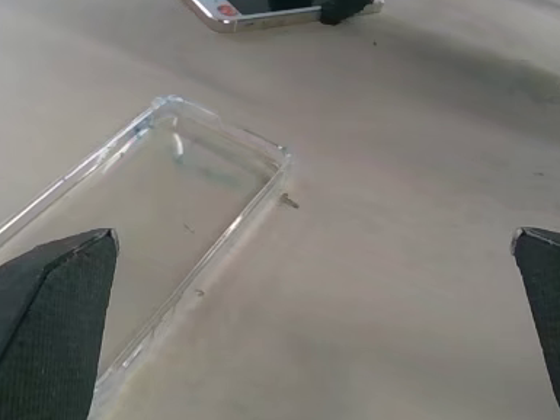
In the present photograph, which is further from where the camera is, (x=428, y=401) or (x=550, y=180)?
(x=550, y=180)

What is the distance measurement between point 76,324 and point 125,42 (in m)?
0.198

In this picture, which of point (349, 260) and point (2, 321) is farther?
point (349, 260)

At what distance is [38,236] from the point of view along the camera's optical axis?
16.3 cm

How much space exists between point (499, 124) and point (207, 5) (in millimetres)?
149

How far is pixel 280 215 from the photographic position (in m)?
0.192

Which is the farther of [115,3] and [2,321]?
[115,3]

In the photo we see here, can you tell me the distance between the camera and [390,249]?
0.626ft

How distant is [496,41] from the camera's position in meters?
0.337

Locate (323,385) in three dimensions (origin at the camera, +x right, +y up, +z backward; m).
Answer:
(0.011, -0.046, -0.148)

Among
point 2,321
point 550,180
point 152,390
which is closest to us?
point 2,321

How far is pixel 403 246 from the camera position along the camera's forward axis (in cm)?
19.3

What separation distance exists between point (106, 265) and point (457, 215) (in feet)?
0.487

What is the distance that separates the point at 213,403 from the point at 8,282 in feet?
0.261

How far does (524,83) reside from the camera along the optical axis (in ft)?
1.006

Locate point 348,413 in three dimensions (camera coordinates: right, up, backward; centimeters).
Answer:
(1.7, -5.1, -14.3)

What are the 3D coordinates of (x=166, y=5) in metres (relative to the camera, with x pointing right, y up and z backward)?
(-0.056, 0.101, -0.283)

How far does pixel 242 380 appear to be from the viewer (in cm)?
14.5

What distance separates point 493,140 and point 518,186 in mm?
32

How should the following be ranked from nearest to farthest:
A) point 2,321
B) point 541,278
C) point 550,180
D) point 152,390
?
point 2,321
point 541,278
point 152,390
point 550,180

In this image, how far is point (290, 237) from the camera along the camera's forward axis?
18.6 centimetres

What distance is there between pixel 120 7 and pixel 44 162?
4.68 inches

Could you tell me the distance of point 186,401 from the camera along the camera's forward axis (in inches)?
5.42
